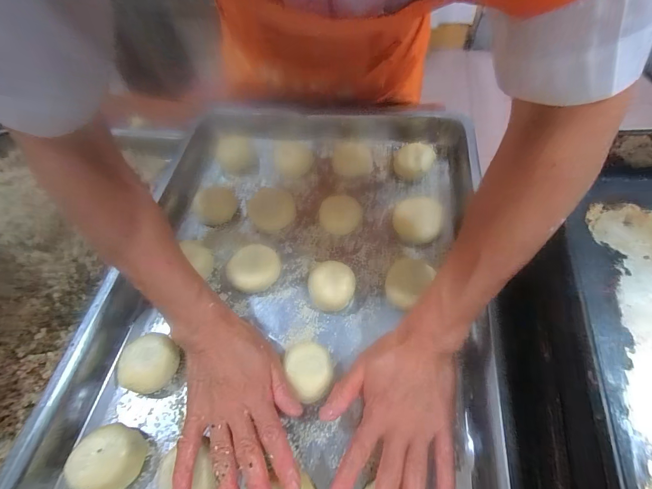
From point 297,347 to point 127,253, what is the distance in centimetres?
17.2

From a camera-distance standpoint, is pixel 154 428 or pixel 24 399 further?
pixel 24 399

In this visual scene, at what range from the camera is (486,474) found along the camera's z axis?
10.35 inches

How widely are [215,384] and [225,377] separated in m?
0.010

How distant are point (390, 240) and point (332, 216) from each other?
0.075 meters

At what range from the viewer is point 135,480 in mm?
272

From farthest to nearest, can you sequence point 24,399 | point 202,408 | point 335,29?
1. point 335,29
2. point 24,399
3. point 202,408

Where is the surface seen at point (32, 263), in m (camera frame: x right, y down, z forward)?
(-0.352, 0.023, 0.384)

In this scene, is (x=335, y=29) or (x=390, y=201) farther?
(x=335, y=29)

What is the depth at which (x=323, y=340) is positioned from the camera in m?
0.338

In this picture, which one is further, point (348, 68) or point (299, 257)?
point (348, 68)

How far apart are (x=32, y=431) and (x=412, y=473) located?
1.005ft

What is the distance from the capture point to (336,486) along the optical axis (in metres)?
0.248

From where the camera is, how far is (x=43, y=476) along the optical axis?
10.32 inches

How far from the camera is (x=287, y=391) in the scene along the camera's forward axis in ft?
0.902

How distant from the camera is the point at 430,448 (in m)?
0.254

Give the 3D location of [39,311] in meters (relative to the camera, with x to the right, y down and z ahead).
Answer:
(-0.316, 0.074, 0.353)

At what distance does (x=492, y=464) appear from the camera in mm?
263

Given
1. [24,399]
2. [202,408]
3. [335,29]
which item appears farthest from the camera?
[335,29]

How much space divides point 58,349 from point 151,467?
180mm

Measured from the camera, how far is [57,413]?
27.6 cm

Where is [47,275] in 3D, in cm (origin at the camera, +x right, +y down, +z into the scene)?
(-33.4, 3.8, 38.3)

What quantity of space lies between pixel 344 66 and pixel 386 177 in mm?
255
